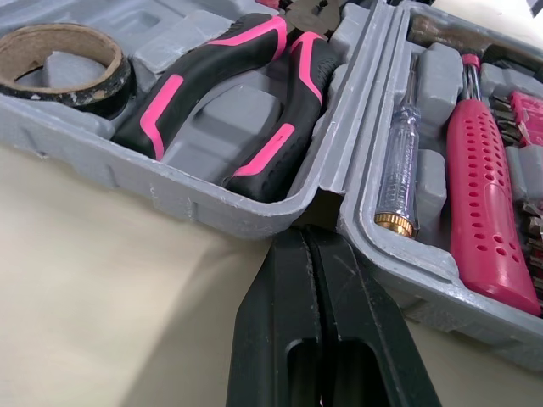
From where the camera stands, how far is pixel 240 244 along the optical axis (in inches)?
3.78

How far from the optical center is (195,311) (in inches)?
3.27

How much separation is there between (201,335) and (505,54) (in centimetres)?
21.6

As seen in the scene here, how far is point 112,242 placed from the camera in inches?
3.51

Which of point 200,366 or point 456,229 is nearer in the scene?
point 200,366

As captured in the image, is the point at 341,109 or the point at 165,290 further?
the point at 341,109

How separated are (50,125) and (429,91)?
0.461 ft

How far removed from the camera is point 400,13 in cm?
18.3

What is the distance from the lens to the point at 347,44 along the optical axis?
150 millimetres

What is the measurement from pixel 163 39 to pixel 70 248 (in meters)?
0.085

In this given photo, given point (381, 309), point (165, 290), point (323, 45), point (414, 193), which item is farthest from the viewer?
point (323, 45)

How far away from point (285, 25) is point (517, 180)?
110mm

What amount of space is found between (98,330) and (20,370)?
0.016m

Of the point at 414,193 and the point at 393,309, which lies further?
the point at 414,193

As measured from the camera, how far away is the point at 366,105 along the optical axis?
12.2 centimetres

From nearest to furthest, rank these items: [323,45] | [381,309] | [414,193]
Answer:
[381,309] → [414,193] → [323,45]

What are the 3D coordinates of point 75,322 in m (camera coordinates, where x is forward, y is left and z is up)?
(0.077, 0.046, -0.027)

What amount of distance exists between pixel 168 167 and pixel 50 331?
0.151 feet

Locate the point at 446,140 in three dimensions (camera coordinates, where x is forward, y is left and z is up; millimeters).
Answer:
(133, -70, 27)

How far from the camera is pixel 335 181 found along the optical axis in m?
0.093

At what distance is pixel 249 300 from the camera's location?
7.2 centimetres

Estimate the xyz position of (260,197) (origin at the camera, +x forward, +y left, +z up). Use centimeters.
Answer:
(8.8, 0.4, 0.2)

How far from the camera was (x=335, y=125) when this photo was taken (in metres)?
0.108
